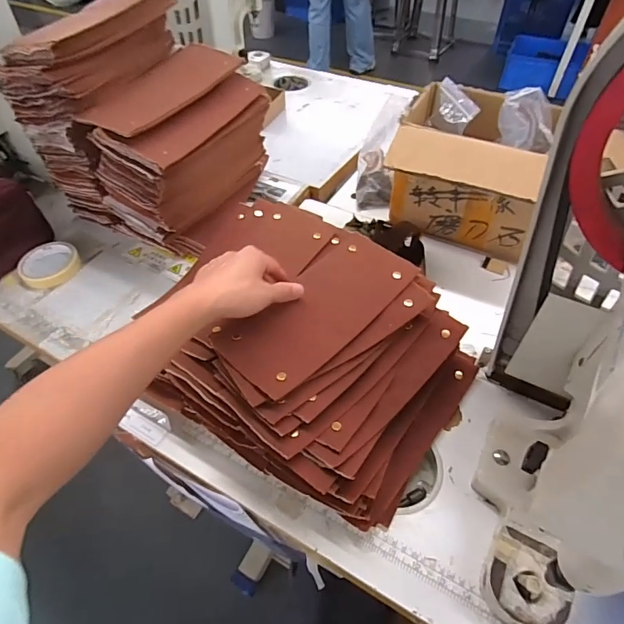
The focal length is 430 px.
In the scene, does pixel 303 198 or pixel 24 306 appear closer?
pixel 24 306

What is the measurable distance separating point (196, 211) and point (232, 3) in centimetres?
65.0

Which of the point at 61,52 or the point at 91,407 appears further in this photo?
the point at 61,52

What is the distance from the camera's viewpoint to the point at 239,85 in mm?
665

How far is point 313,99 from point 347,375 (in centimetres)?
79.3

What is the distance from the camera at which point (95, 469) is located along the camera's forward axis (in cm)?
79.4

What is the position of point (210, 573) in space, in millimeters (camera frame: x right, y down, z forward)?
(-200, 516, 842)

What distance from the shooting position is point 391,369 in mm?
498

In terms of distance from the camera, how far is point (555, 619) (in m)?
0.372

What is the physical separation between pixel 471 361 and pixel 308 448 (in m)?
0.256

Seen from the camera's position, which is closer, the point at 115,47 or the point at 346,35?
the point at 115,47

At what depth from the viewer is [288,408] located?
0.442 m

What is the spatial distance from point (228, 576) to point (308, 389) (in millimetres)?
738

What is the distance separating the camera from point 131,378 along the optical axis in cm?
36.0

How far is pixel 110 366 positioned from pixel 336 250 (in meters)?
0.331

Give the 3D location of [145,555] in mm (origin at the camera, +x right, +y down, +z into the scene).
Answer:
(-313, 458, 801)

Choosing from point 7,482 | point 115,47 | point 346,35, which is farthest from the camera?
point 346,35

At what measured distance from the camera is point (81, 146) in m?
0.609

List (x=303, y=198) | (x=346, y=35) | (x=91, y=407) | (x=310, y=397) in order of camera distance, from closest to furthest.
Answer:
(x=91, y=407) < (x=310, y=397) < (x=303, y=198) < (x=346, y=35)

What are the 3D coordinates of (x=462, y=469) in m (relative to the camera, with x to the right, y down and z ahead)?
(0.171, 0.178, 0.482)

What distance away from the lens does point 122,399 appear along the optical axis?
35.7 centimetres

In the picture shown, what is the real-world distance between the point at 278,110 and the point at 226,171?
39.8cm

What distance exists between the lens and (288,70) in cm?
120.4
